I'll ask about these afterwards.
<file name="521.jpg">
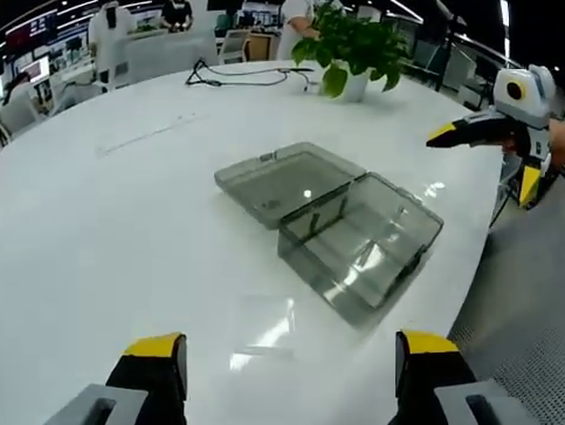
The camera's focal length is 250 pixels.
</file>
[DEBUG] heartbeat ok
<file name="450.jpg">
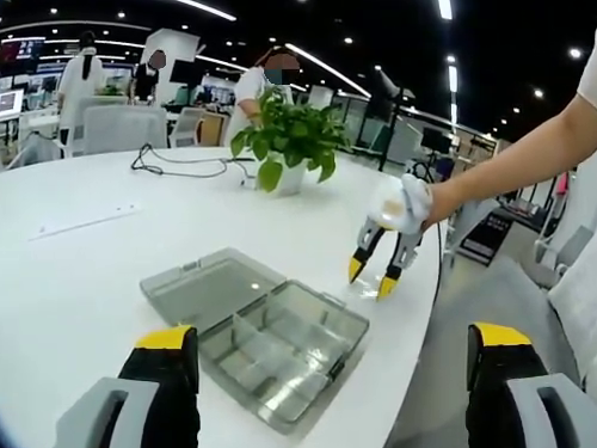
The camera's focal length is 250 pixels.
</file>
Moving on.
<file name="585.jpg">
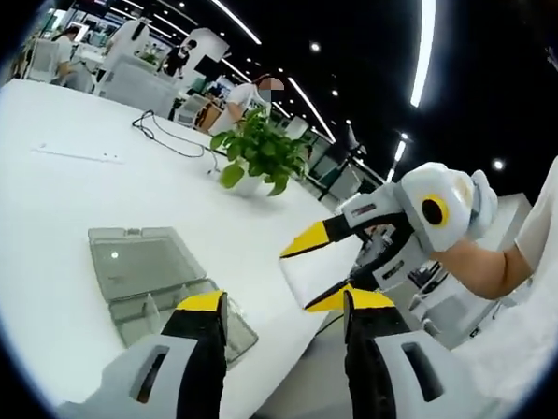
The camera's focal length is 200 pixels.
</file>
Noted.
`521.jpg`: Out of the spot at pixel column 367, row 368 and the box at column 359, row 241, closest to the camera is the spot at pixel column 367, row 368.
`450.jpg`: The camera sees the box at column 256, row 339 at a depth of 23.3 cm.
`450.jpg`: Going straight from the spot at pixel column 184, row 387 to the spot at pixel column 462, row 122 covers 673.3 cm.
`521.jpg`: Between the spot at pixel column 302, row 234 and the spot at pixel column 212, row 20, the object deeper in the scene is the spot at pixel column 212, row 20.
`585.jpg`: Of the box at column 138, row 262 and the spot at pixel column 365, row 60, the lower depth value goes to the box at column 138, row 262.
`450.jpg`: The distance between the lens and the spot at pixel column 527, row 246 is 187.6 cm.
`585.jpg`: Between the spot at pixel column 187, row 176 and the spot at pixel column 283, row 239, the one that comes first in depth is the spot at pixel column 187, row 176.
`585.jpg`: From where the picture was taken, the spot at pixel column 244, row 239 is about 50.7 cm away.
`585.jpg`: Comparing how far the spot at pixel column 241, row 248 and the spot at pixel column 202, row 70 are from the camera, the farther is the spot at pixel column 202, row 70.
